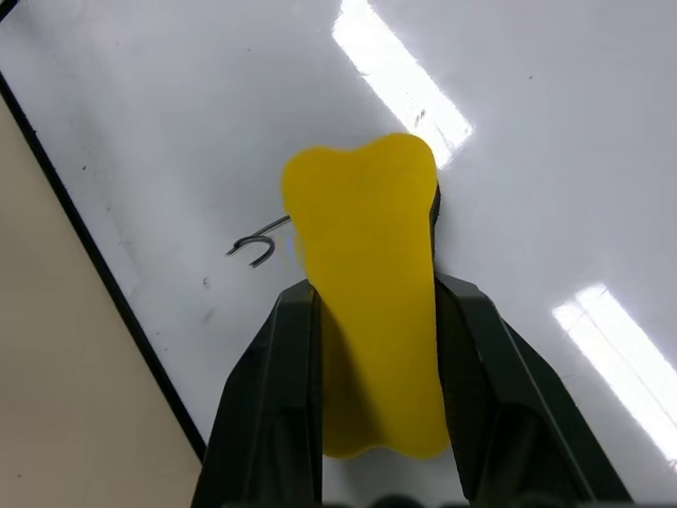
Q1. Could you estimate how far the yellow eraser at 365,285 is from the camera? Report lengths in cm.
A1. 9 centimetres

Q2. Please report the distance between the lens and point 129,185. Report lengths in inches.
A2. 5 inches

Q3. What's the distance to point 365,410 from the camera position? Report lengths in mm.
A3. 88 millimetres

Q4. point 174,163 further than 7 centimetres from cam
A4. yes

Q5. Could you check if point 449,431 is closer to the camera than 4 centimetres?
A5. no

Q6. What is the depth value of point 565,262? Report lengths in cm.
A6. 10 centimetres

